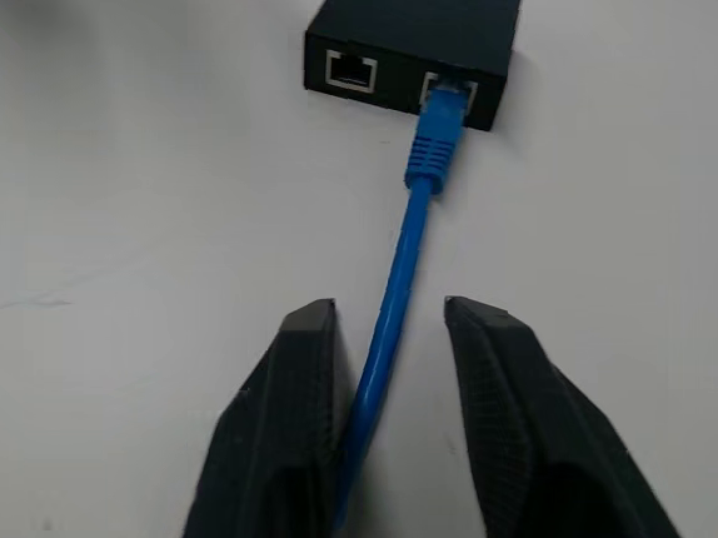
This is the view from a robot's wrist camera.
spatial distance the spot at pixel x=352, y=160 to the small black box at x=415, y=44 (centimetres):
3.5
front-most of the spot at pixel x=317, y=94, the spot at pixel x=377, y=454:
spot at pixel x=377, y=454
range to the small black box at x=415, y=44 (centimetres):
12.9
